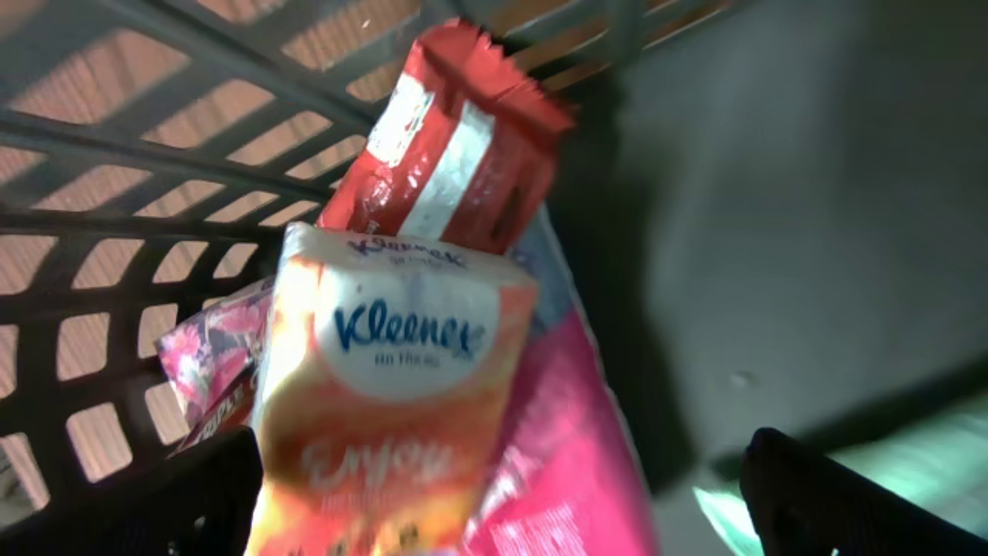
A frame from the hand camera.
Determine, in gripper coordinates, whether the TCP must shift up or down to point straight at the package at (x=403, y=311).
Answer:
up
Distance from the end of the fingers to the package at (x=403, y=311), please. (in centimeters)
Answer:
3.2
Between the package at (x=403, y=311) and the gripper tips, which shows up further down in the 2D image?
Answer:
the gripper tips
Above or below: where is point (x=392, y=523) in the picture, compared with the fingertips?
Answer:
below
